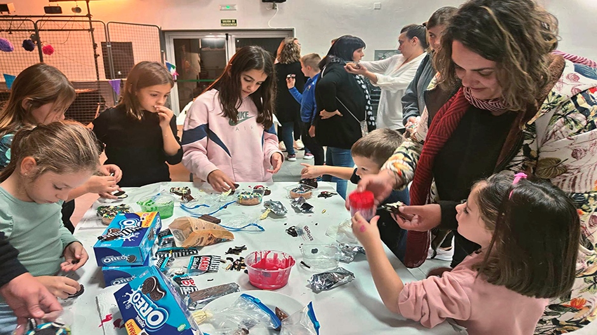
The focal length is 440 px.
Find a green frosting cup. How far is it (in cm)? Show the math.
Location: (158, 205)
Opposite edges: (136, 202), (173, 207)
Span in pixels = sqrt((173 - 136)^2 + (207 - 202)^2) = 37 px
True span: about 12.4 cm
Depth = focal length * true span / span in pixels = 440 * 12.4 / 37 = 147.5 cm
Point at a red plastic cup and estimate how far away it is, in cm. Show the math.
Location: (268, 269)
Opposite edges: (246, 267), (291, 268)
Span in pixels = sqrt((291 - 246)^2 + (268 - 267)^2) = 45 px
True span: about 11.3 cm
Depth = focal length * true span / span in pixels = 440 * 11.3 / 45 = 110.5 cm
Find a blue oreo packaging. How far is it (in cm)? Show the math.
Location: (127, 239)
Opposite edges: (96, 261), (159, 217)
Span in pixels = sqrt((159 - 96)^2 + (261 - 217)^2) = 77 px
True span: about 19.0 cm
Depth = focal length * true span / span in pixels = 440 * 19.0 / 77 = 108.6 cm
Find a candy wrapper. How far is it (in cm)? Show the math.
Location: (197, 232)
Opposite edges: (170, 229), (234, 236)
Span in pixels = sqrt((234 - 170)^2 + (236 - 229)^2) = 64 px
True span: about 18.5 cm
Depth = focal length * true span / span in pixels = 440 * 18.5 / 64 = 127.2 cm
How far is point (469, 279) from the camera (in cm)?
93.1
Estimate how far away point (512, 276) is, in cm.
87.0
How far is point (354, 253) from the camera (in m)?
1.224
